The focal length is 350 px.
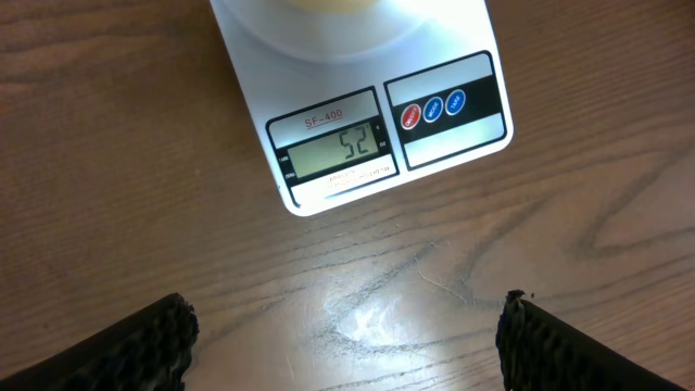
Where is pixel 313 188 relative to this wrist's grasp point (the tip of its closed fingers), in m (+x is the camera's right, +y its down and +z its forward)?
(-0.021, -0.038, 0.118)

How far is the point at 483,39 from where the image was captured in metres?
0.208

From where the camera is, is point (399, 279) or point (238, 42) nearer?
point (238, 42)

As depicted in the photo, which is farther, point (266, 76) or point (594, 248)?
point (594, 248)

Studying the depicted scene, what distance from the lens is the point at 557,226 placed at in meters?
0.246

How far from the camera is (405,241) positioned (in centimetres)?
23.8

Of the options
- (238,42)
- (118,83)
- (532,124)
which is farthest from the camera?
(532,124)

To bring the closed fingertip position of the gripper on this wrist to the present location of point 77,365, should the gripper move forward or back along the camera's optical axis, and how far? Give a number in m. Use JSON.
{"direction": "back", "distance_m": 0.033}

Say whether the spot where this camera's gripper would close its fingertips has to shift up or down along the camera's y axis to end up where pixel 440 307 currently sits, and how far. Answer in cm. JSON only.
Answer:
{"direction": "down", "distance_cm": 4.4}

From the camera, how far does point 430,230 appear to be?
0.239 m

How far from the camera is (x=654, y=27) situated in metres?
0.238

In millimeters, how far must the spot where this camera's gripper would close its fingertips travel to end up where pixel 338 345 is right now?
162

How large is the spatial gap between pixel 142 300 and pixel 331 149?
158mm

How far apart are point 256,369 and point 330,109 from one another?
18.0 centimetres

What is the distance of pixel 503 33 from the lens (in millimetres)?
230

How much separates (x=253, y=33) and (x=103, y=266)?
0.569ft

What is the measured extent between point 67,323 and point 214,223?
115 mm

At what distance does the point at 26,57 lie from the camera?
0.209 metres

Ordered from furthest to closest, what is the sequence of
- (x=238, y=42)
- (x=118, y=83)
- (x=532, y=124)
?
(x=532, y=124) → (x=118, y=83) → (x=238, y=42)

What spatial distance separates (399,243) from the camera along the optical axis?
238 mm

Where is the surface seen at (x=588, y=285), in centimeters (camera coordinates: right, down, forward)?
(17.2, 6.4, 25.2)

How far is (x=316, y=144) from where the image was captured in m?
0.208

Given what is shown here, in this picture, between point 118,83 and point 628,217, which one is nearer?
point 118,83

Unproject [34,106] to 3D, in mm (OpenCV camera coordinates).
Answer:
(-192, -54, 212)

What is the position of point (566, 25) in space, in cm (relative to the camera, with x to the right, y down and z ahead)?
(14.4, -11.4, 23.3)

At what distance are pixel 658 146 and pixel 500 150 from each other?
11.7 cm

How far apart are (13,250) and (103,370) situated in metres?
0.222
